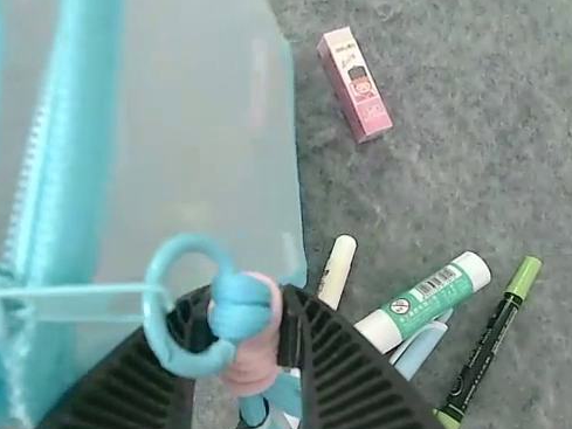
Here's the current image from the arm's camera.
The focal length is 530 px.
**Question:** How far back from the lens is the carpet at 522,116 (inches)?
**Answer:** About 12.2 inches from the camera.

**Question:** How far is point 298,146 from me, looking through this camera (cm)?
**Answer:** Looks like 28.0 centimeters.

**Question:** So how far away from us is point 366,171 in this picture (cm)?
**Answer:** It's 28.5 centimeters away.

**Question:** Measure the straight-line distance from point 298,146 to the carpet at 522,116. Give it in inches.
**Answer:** About 5.4 inches.

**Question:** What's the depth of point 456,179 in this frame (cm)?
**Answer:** About 29.6 centimeters.

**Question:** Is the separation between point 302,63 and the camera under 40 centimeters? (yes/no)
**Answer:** yes

